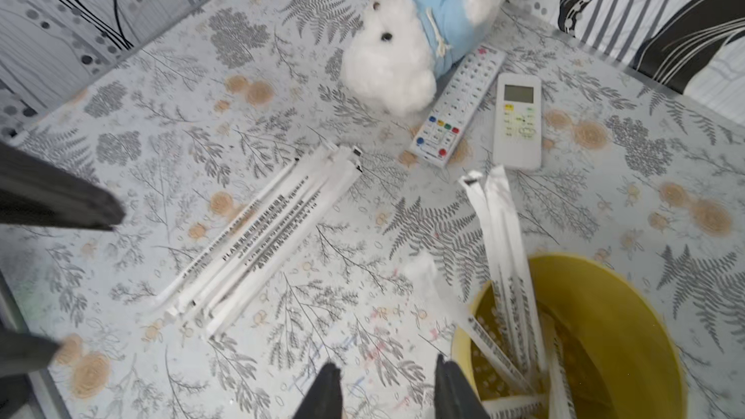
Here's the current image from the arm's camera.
**Along the approach direction, how far must the gripper still advance to reach the yellow cup in inches? Reply in plain English.**
Roughly 3.5 inches.

**Would you say the soft toy is less than 20 inches from the gripper's fingertips?**
Yes

**does the gripper need to shift left to line up with the yellow cup**
No

